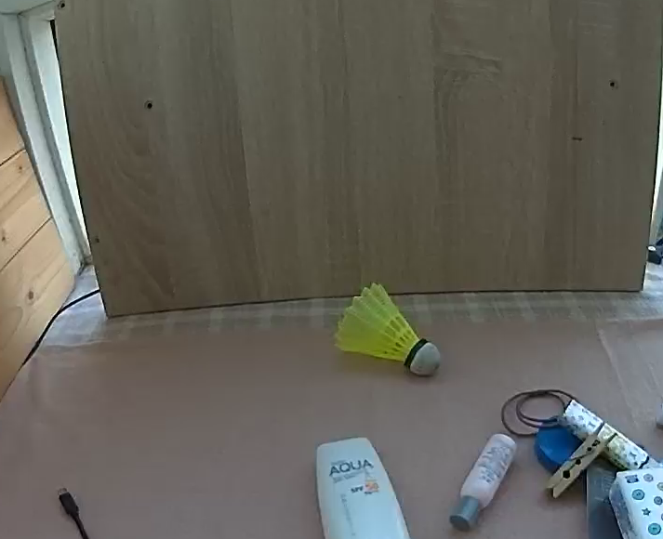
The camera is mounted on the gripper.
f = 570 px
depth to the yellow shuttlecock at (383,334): 44.0 cm.
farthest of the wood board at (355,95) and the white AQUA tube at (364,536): The wood board.
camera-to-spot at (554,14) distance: 44.4 cm.
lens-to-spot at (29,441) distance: 42.8 cm.
